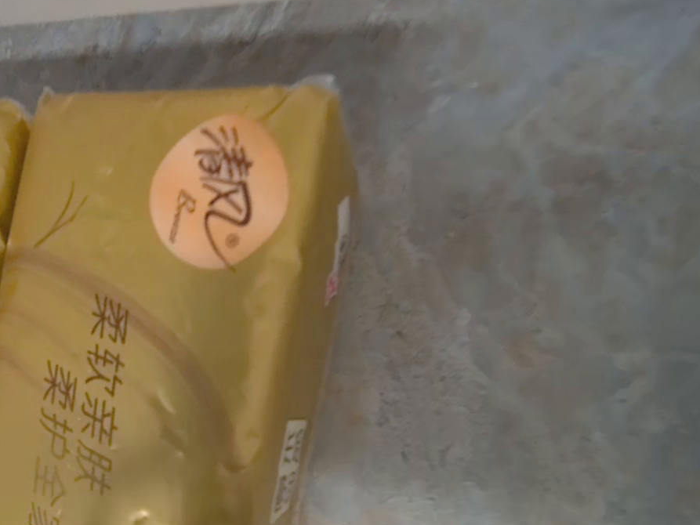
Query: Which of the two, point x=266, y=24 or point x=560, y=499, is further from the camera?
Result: point x=266, y=24
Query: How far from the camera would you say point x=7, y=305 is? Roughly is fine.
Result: 0.12 m
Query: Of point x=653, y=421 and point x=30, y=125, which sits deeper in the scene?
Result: point x=653, y=421
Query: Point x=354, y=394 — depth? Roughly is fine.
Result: 0.18 m
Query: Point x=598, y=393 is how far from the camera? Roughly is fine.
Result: 0.17 m
